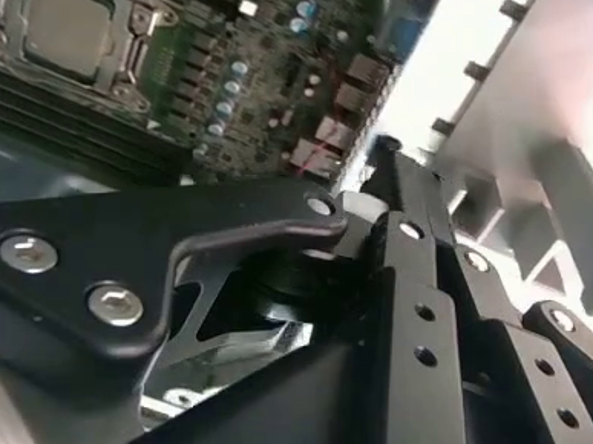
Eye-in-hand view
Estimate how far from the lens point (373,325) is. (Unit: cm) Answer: 9.2cm.
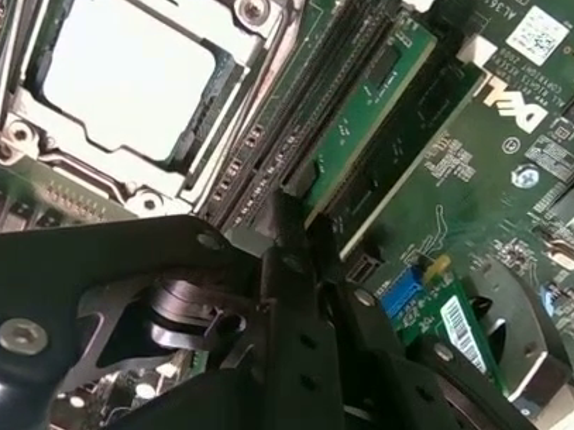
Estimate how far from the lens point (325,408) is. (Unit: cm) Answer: 8.0cm.
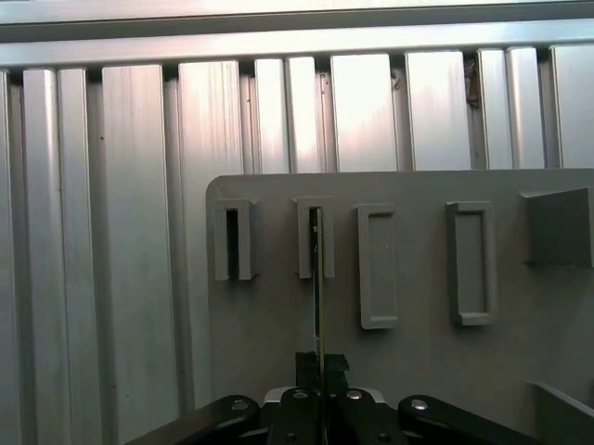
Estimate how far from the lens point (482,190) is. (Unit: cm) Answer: 18.4cm.
